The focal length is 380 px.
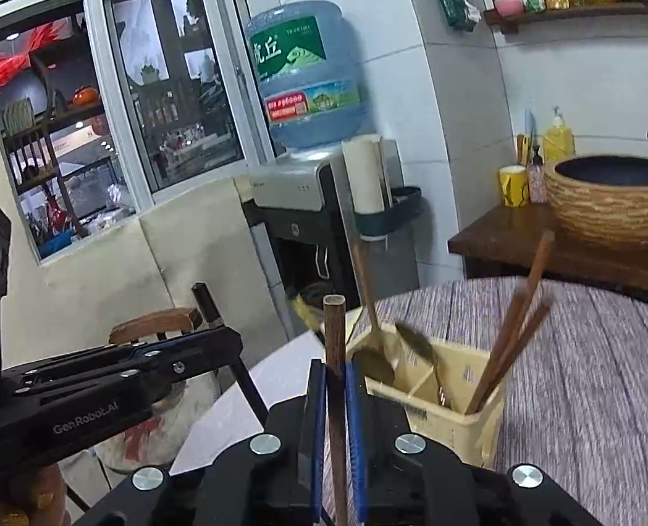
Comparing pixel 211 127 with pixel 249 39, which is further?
pixel 211 127

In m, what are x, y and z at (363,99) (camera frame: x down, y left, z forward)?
(-0.452, -0.107, 0.980)

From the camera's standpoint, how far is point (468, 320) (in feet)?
1.869

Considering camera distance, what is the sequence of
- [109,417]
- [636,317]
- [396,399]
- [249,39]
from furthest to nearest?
[249,39], [636,317], [396,399], [109,417]

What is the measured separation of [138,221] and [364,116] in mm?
658

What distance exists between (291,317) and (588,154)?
1.025 m

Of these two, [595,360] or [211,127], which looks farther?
[211,127]

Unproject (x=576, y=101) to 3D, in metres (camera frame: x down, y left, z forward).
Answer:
(-0.475, -0.723, 0.850)

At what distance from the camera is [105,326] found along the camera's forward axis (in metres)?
0.875

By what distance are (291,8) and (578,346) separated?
897 mm

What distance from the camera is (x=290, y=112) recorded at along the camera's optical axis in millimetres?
869

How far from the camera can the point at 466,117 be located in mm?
896

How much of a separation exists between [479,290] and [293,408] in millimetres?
617

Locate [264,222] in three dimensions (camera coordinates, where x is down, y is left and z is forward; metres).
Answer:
(-0.118, 0.173, 1.099)

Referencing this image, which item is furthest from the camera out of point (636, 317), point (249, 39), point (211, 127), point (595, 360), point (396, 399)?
point (211, 127)

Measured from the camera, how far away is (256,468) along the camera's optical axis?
68mm

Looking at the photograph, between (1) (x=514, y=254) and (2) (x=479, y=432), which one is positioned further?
(1) (x=514, y=254)

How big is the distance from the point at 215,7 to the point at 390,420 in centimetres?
123.2

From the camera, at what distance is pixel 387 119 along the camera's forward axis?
957 mm

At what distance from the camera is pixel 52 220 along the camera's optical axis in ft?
2.921

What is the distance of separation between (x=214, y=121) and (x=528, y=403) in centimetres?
107.8

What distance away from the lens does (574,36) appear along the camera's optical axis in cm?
75.4

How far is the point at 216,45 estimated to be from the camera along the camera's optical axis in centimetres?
97.2
